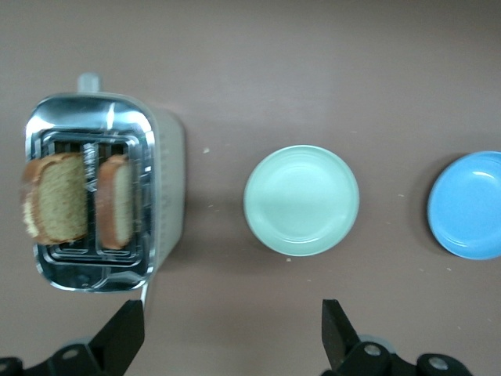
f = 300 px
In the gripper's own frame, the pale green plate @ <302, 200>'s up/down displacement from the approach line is 12 millimetres up.
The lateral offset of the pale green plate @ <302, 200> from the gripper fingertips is 100 millimetres right.
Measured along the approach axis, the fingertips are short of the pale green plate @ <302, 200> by 391 millimetres.
